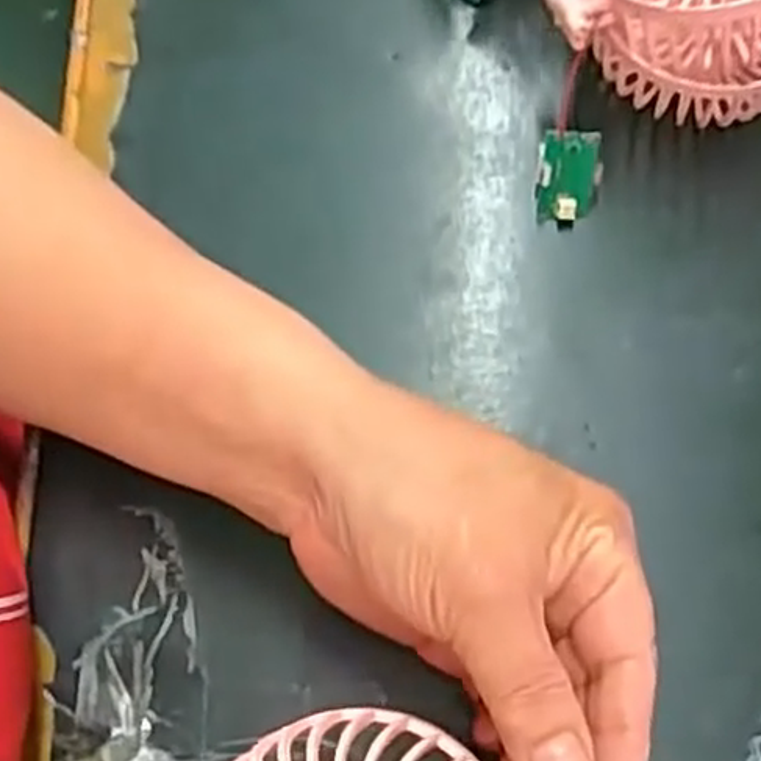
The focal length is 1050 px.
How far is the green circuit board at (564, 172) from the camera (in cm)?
39.4
